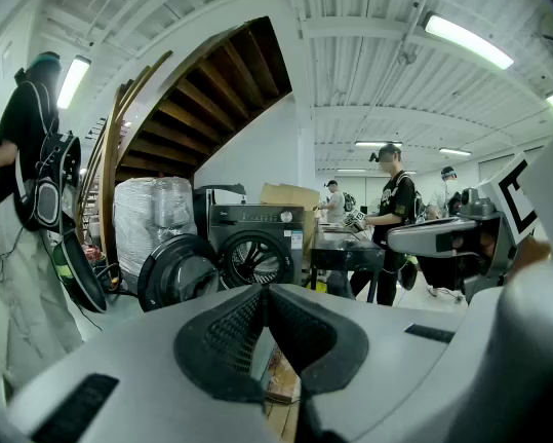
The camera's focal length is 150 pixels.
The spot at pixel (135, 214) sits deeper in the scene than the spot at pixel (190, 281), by two hundred ninety-seven millimetres.
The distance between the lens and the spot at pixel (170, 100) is one thousand fifty-eight millimetres.
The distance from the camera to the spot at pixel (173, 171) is one thousand nine hundred twenty-one millimetres.
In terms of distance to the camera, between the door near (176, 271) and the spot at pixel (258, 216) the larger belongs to the spot at pixel (258, 216).
